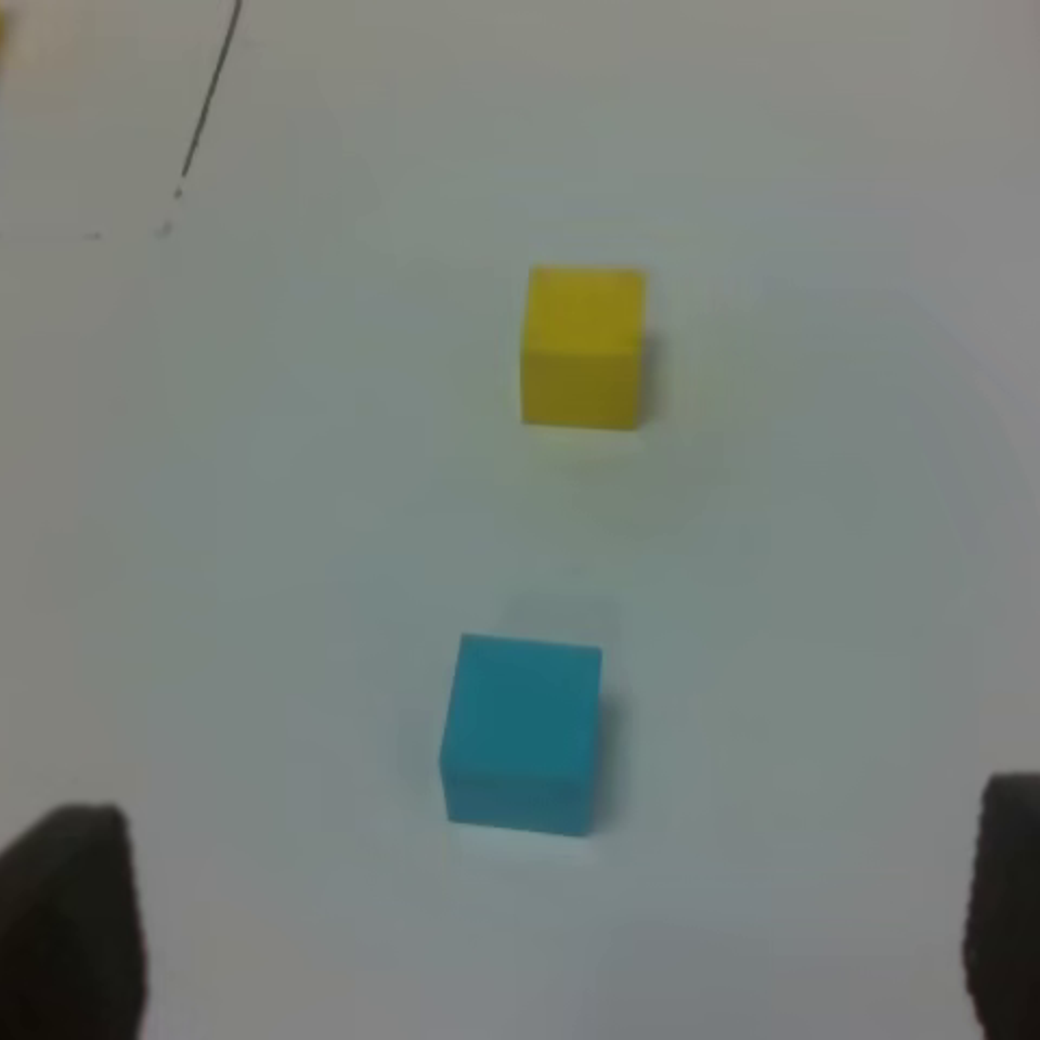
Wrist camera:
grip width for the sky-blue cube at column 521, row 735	40 mm
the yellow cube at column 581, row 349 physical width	39 mm
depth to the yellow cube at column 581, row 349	429 mm
